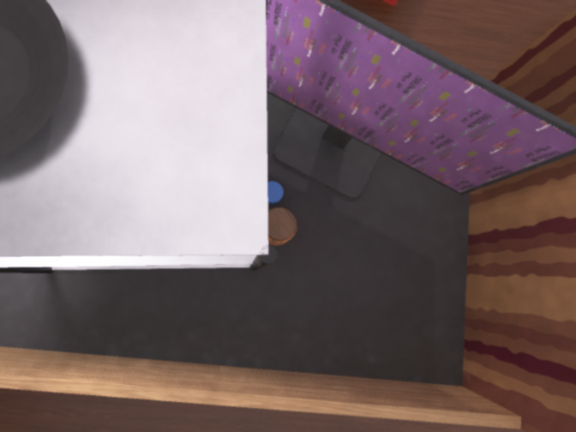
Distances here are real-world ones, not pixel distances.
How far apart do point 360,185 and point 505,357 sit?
437 mm

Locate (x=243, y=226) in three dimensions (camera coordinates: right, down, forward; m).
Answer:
(-0.036, 0.008, 0.338)

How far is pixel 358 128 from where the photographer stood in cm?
80.2

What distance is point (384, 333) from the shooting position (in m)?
0.93

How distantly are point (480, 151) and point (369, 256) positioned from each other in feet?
1.17

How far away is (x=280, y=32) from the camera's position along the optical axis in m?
0.63

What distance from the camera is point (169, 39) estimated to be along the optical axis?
0.35 m

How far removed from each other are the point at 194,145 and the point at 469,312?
80.1cm

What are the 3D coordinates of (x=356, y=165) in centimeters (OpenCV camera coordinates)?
(15.2, -11.2, 96.3)

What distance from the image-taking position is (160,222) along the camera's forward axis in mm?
332

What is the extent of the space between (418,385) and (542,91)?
61.5cm

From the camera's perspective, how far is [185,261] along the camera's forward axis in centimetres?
61.5

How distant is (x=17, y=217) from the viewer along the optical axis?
1.057ft

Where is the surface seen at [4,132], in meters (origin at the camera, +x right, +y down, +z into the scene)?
(-0.212, -0.062, 0.319)

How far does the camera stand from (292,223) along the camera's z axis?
2.742 feet

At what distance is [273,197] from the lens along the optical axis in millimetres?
919

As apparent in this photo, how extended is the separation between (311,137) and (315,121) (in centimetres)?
3.9
